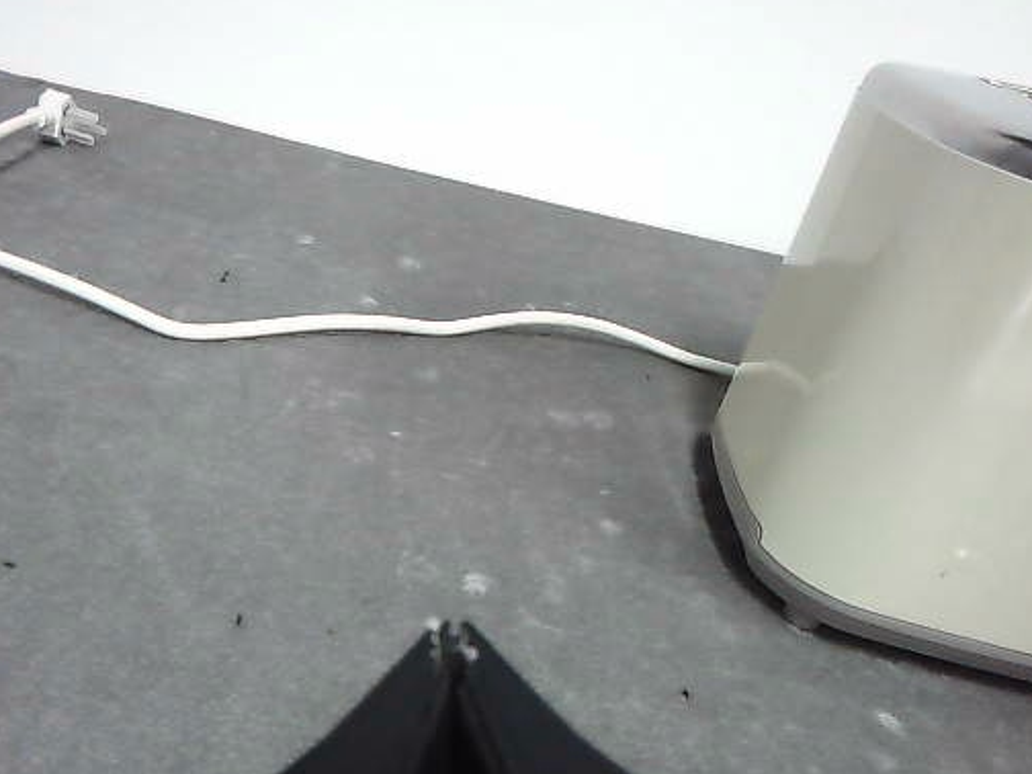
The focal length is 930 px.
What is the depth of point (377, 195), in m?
0.679
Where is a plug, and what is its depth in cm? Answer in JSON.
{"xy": [64, 121], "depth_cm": 60.8}
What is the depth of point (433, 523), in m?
0.365
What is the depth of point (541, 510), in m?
0.387
